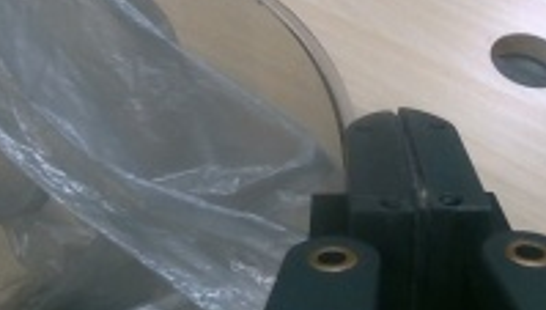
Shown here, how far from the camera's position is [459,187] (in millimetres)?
85

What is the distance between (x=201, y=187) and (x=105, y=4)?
0.054m

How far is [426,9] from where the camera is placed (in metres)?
0.394

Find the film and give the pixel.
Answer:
[37, 61]

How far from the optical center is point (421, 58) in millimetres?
366

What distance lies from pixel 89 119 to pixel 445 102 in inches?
9.68

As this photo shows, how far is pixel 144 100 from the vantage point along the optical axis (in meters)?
0.158

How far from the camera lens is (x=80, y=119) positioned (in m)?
0.144

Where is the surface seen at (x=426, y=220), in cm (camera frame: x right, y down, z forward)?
(2.1, 0.9, 8.1)

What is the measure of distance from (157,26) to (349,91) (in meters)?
0.201

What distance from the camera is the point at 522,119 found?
333 mm

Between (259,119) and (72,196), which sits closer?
(72,196)

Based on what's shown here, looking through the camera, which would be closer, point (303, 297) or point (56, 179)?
point (303, 297)

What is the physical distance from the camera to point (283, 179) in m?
0.163

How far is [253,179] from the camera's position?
0.163 meters

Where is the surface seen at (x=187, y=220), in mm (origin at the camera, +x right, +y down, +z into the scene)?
(-18, 14, 132)

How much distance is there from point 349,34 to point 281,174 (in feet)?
0.779
